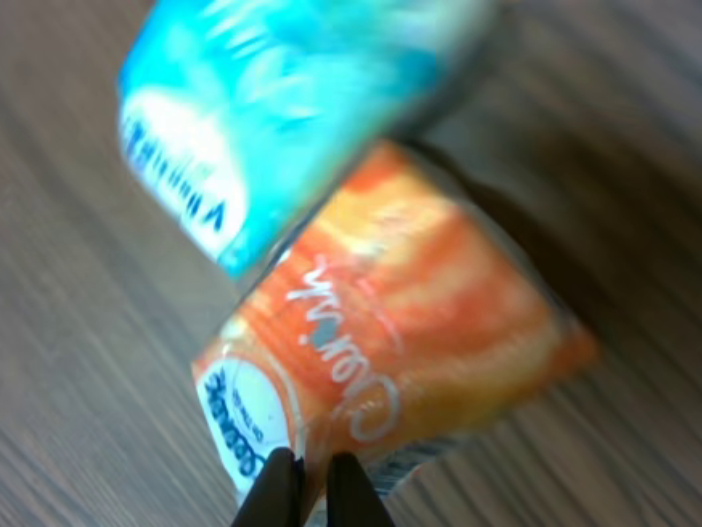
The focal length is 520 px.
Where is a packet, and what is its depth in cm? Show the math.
Location: (399, 331)
Edges: (224, 465), (504, 236)
Size in pixels = √((504 - 224)² + (465 - 236)²) = 362 px
Physical size ≈ 6.8 cm
Depth = focal length × physical size / size in pixels = 520 × 6.8 / 362 = 9.8 cm
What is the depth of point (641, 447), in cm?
11.9
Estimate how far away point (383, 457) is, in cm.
9.4
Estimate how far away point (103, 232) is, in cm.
16.0
